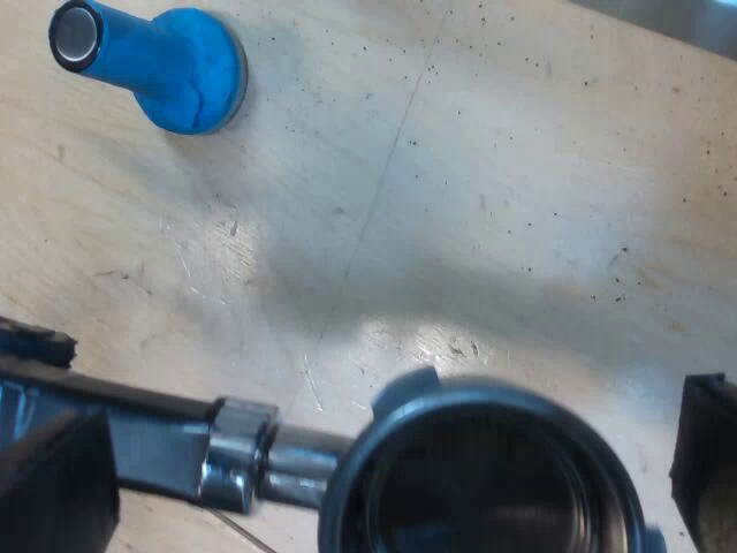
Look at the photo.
Range to pixel (217, 156)?
a: 7.3 inches
b: 18.8 inches
c: 11.7 inches
d: 30.2 inches

c

Range to pixel (451, 82)?
a: 6.6 inches
b: 10.2 inches
c: 24.3 inches
d: 15.8 inches

b

Range to pixel (255, 93)?
a: 21.7 inches
b: 11.4 inches
c: 5.9 inches

b

Range to pixel (199, 38)?
a: 10.9 inches
b: 5.1 inches
c: 23.2 inches

a

Range to pixel (130, 497)?
a: 12.9 inches
b: 28.2 inches
c: 61.4 inches

a

Range to pixel (437, 334)?
a: 6.7 inches
b: 10.6 inches
c: 16.7 inches

b

